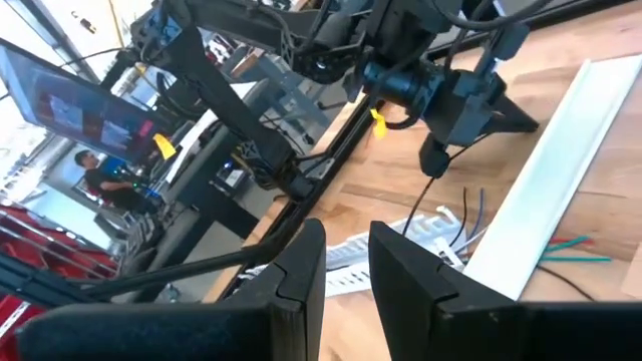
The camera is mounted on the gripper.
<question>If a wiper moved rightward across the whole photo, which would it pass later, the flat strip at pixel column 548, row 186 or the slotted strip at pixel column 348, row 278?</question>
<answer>the flat strip</answer>
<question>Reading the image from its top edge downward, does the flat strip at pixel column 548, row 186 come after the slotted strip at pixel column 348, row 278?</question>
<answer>no</answer>
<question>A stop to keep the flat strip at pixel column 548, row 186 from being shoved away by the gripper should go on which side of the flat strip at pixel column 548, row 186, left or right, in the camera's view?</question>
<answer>right</answer>
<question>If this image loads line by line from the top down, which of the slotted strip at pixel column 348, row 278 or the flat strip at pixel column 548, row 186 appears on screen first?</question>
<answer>the flat strip</answer>
